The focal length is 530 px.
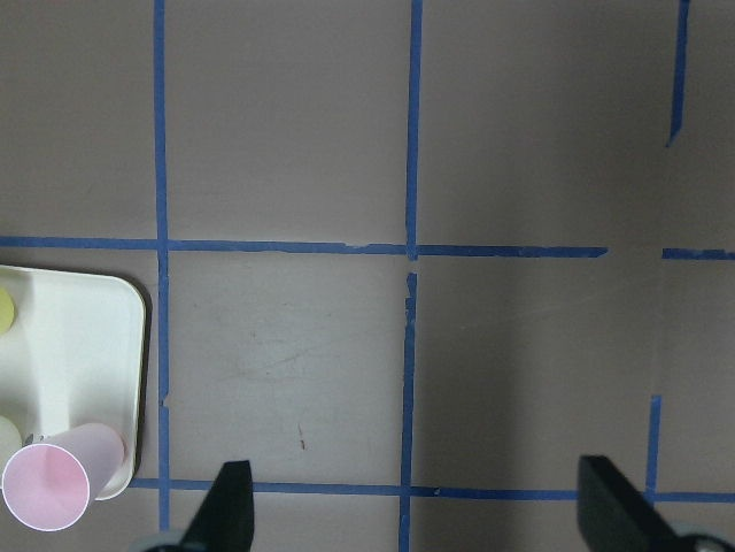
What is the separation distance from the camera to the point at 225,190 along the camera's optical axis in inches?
19.98

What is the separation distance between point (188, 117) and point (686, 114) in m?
0.466

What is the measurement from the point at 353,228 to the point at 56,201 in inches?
11.26

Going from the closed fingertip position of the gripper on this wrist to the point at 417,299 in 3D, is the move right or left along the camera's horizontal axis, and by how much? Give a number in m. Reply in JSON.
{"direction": "right", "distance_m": 0.033}

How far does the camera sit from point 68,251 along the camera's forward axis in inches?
20.26

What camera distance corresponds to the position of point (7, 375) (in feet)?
1.718

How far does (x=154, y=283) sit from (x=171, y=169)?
111mm

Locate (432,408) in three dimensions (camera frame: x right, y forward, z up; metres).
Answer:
(0.060, 0.522, -0.128)

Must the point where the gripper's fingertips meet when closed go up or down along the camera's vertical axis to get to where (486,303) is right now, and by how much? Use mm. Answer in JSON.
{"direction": "up", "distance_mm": 34}

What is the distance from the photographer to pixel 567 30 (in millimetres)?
490

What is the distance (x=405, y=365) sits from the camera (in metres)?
0.519

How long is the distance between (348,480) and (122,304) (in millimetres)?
280

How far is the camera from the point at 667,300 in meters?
0.510

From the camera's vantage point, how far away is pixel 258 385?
0.523 meters

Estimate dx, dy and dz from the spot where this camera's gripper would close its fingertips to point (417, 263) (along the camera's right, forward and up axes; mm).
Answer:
(32, 350, 71)

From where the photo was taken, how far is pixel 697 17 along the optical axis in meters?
0.488

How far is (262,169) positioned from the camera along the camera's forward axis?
1.657 ft

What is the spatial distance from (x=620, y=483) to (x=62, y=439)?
0.478 m

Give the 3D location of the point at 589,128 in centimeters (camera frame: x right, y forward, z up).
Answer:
(20.5, 49.8, 14.0)

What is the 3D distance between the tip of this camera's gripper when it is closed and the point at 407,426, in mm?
375

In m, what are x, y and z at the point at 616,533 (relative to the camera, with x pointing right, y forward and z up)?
(0.057, 0.123, -0.059)

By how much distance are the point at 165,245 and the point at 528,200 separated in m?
0.349
